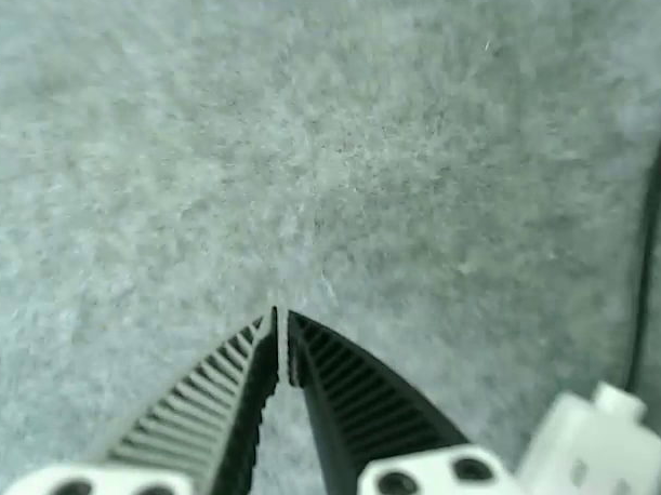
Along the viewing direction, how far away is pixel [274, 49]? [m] 0.186 m
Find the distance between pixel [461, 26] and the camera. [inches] 6.8 in
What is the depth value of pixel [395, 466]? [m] 0.074 m
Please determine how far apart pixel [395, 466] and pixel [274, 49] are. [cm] 15.8 cm
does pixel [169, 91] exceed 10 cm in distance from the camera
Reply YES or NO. YES
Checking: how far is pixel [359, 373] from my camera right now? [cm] 9.9 cm
